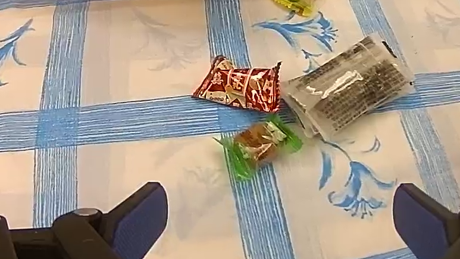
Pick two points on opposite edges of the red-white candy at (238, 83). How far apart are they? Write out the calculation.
Physical span ≈ 4.8 cm
Edges: (203, 80), (280, 88)
Span in the image = sqrt((280 - 203)^2 + (88 - 80)^2) = 77 px
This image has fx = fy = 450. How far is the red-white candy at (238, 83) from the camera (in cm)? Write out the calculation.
Distance from the camera = focal length * physical span / span in the image = 450 * 4.8 / 77 = 28.1 cm
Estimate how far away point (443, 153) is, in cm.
27.1
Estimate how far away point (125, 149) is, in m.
0.243
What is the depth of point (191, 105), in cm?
26.7
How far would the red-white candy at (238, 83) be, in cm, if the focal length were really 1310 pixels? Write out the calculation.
Distance from the camera = focal length * physical span / span in the image = 1310 * 4.8 / 77 = 81.7 cm
